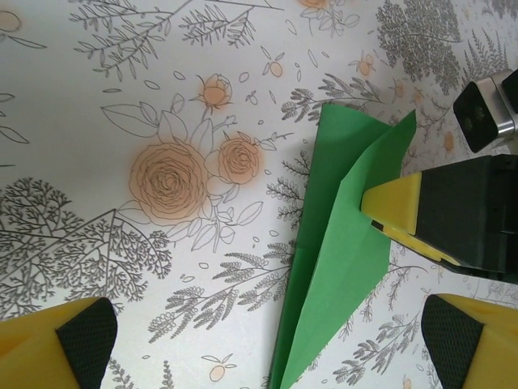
fingertips to the green paper at 328,288: 10 cm
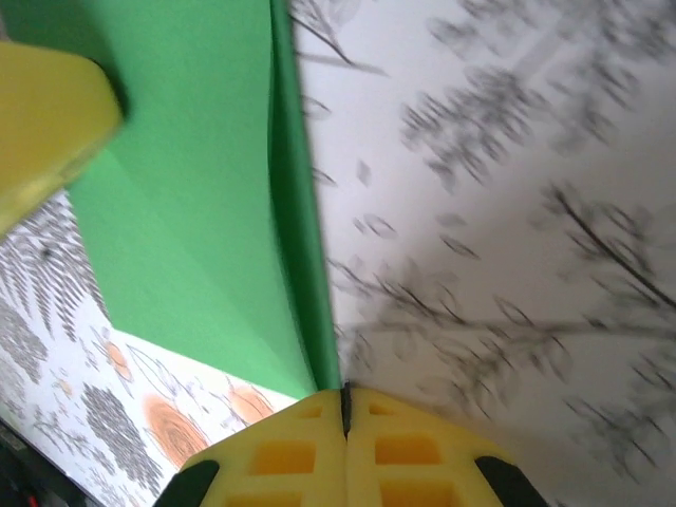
fingertips to the green sheet at 176,203: 6 cm
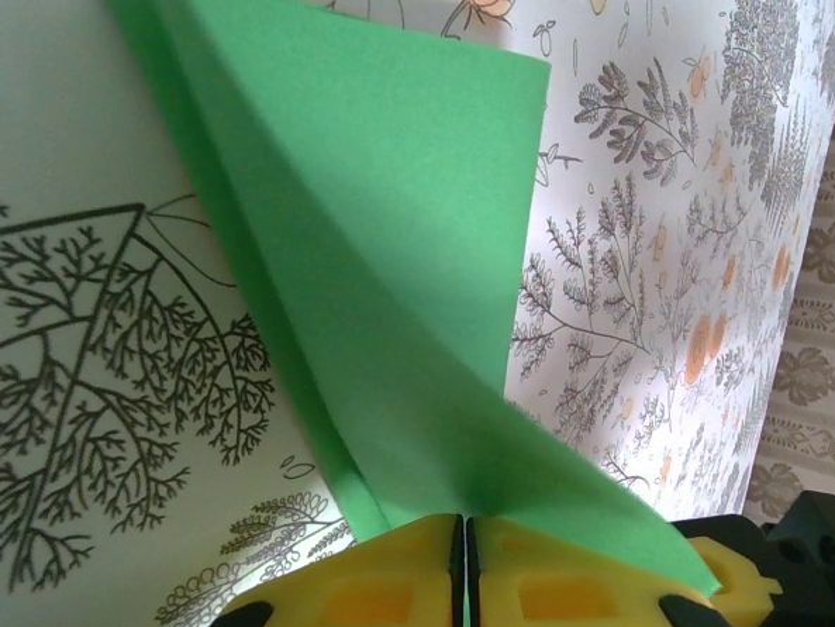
fingertips to the green paper at 358,154: 7 cm
